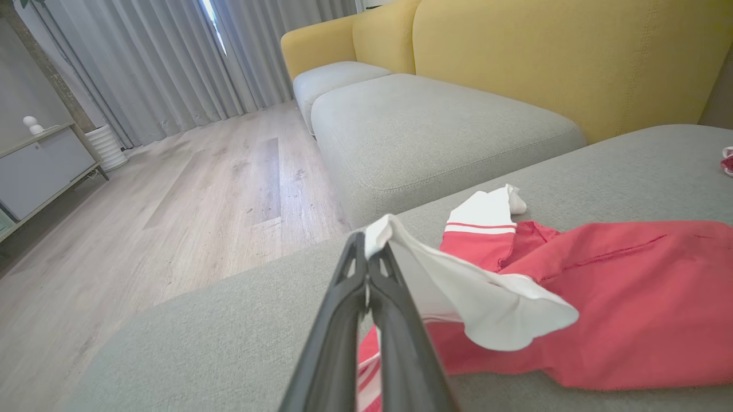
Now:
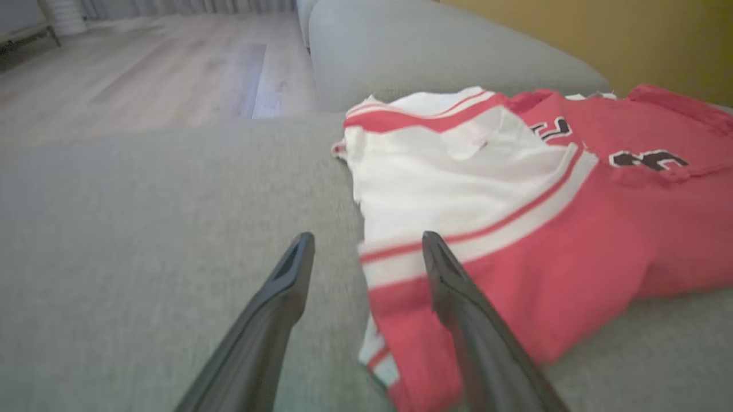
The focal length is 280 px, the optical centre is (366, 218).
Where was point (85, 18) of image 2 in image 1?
[122, 149]
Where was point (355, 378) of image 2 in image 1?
out of view
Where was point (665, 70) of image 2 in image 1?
[622, 102]
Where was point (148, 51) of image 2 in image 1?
[182, 168]
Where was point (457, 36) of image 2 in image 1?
[435, 121]
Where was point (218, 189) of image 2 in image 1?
[300, 334]
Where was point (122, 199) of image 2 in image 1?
[243, 353]
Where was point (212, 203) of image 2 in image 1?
[300, 347]
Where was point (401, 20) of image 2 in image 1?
[387, 114]
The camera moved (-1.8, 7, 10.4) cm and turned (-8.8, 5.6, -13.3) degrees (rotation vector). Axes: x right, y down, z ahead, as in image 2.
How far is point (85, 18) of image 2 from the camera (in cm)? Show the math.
In image 1: (122, 149)
Lens distortion: too large to triangulate
Depth by eye ~ 242.6 cm
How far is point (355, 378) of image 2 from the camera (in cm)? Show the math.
In image 1: out of view, so can't triangulate
Depth by eye ~ 10.2 cm
